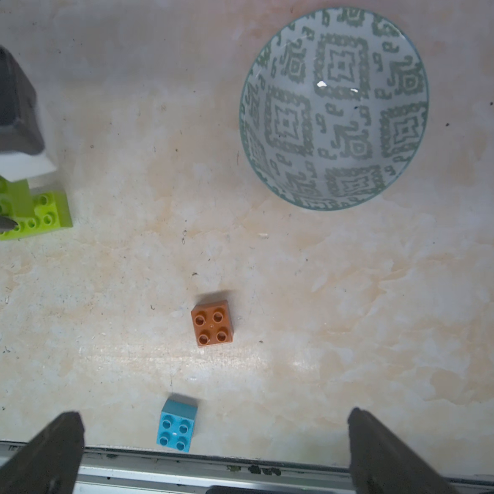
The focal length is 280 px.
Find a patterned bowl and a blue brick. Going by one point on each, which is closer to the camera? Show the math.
Patterned bowl: pixel (333, 110), depth: about 21.4 cm
Blue brick: pixel (177, 417), depth: about 25.9 cm
Depths: 21.4 < 25.9
Closer to the camera: patterned bowl
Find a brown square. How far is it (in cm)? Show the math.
Location: (209, 315)
Opposite edges: (193, 327), (230, 321)
Size in the image = sqrt((230 - 193)^2 + (327 - 321)^2) = 37 px
Physical size: about 3.2 cm
Depth = focal length * physical size / size in the image = 280 * 3.2 / 37 = 24.2 cm
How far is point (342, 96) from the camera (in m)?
0.21
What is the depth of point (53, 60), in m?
0.26
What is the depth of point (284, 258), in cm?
24.8
